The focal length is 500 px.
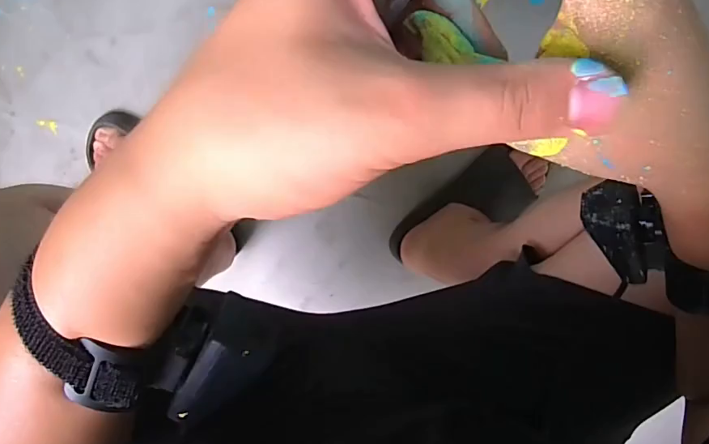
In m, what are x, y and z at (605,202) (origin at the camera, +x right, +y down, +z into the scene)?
(0.125, -0.006, 0.228)

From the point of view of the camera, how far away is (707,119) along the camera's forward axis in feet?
0.433

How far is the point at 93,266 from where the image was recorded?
5.52 inches

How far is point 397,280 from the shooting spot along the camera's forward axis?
80.9cm

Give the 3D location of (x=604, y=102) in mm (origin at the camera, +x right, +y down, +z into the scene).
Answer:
(66, -29, 117)

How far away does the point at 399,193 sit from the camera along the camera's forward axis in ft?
2.328

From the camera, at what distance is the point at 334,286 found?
81.5cm

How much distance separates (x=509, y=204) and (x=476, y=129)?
1.927ft

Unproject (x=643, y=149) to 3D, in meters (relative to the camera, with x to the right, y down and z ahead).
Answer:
(0.093, -0.020, 0.140)

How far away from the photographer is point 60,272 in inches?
5.66

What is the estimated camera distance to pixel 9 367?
0.159 meters

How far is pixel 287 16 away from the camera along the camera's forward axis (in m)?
0.124

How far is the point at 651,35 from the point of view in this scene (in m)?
0.122

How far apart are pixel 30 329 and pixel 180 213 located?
87mm
